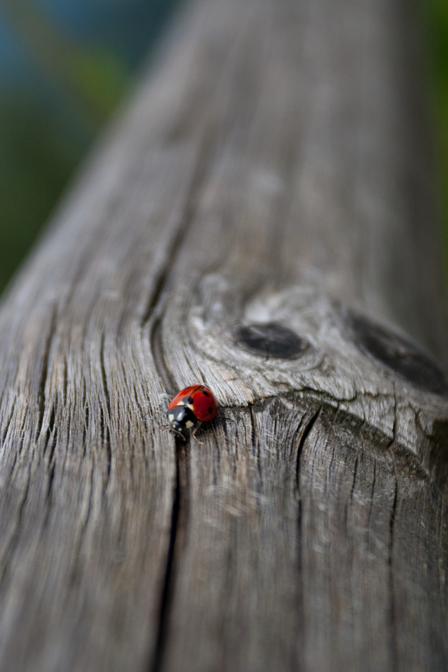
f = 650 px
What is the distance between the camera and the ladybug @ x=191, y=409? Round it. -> 7 centimetres.
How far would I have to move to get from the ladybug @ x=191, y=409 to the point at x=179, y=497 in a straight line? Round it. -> 1 centimetre.
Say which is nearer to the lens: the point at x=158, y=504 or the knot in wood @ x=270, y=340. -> The point at x=158, y=504.
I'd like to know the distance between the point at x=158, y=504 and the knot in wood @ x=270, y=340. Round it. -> 3 centimetres.
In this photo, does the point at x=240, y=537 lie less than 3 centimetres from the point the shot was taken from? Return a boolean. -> False
